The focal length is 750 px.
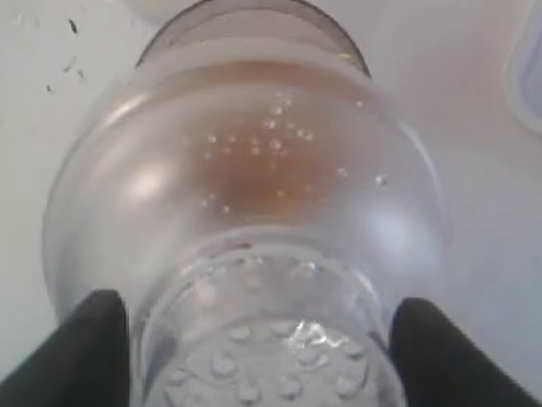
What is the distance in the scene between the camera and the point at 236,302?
120 millimetres

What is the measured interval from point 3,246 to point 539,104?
287mm

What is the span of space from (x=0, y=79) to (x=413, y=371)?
353 mm

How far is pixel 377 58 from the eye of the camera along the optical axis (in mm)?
391

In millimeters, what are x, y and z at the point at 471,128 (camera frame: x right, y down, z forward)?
(102, -39, 385)

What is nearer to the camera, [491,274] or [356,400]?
[356,400]

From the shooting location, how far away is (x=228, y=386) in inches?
4.74

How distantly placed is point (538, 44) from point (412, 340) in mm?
315

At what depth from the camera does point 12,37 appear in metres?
0.41

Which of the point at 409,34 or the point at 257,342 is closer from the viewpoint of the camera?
the point at 257,342

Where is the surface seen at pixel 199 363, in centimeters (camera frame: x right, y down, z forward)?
(-1.1, 2.5, 11.9)

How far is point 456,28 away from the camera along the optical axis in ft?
1.28

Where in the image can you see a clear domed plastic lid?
(246,205)

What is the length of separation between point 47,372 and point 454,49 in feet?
1.11

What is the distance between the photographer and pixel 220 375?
0.12 meters

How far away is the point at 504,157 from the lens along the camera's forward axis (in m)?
0.38

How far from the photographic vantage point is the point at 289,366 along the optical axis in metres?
0.12
